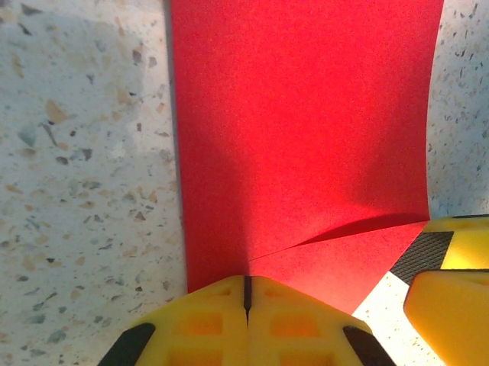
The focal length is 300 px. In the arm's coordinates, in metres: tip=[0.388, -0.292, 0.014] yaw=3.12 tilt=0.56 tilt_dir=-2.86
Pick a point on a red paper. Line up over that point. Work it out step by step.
Red paper: at (306, 130)
Where the gripper would land: (245, 288)
Gap right in the image ≈ 0.020 m
Gap up in the image ≈ 0.048 m
Image right, in the arm's axes = (cos(yaw), sin(yaw)) = (cos(3.12), sin(3.12)) = (-1.000, 0.022)
Image up, in the arm's axes = (-sin(yaw), cos(yaw)) = (-0.022, -1.000)
Move = gap right × image right + gap up × image up = 0.020 × (-1.000, 0.022) + 0.048 × (-0.022, -1.000) = (-0.021, -0.048) m
Goal = tip + move = (0.388, -0.292) + (-0.021, -0.048) = (0.367, -0.340) m
Distance to move = √((-0.021)² + (-0.048)²) = 0.052 m
Already lined up (within 0.02 m)? 0.052 ≥ 0.02, so no
